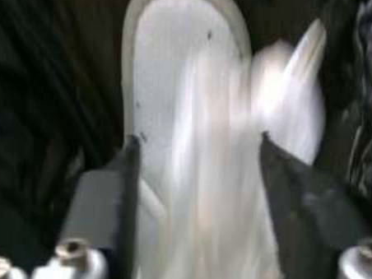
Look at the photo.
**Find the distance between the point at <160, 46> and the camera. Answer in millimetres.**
251 millimetres

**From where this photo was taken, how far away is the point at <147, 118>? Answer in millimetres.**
273 millimetres

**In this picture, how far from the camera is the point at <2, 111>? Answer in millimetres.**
242 millimetres

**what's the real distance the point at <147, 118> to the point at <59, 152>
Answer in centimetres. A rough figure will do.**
6 centimetres

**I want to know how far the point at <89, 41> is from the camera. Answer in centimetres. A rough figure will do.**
26 centimetres

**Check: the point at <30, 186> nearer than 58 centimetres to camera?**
yes

